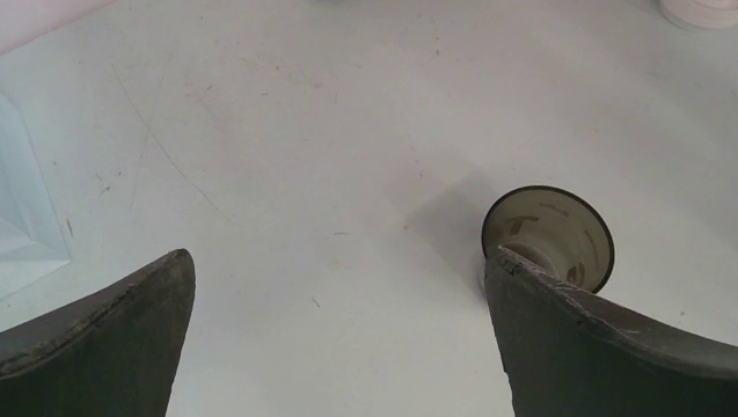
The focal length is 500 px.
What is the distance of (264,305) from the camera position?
0.425 metres

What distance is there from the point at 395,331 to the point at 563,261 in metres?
0.144

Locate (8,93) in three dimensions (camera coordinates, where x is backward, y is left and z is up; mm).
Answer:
(-534, 406, 130)

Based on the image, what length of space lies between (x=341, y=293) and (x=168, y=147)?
0.237 m

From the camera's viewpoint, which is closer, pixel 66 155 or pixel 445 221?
pixel 445 221

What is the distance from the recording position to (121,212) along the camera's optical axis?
466mm

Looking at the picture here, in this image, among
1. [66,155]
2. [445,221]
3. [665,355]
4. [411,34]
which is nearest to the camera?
[665,355]

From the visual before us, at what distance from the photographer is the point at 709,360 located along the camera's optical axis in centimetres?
6.8

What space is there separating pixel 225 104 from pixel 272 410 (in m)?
0.310

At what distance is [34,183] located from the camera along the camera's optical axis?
45.8 centimetres

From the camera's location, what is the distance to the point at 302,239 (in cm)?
45.2

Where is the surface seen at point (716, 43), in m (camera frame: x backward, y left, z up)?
(-0.546, -0.372, 0.177)

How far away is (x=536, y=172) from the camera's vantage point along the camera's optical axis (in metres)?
0.478

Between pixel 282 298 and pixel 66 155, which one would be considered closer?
pixel 282 298

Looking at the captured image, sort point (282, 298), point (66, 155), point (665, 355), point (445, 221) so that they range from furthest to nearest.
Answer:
point (66, 155), point (445, 221), point (282, 298), point (665, 355)

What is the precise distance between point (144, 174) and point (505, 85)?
38.1 centimetres

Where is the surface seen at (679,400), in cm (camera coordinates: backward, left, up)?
(-6.6, -4.0, -2.5)

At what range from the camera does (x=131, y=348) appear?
0.103 meters

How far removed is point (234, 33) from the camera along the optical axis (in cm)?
56.7

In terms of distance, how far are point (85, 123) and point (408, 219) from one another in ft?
1.175

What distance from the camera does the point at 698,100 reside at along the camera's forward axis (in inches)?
20.16

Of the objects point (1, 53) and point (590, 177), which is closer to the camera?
point (590, 177)

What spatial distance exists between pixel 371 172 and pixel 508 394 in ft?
0.742
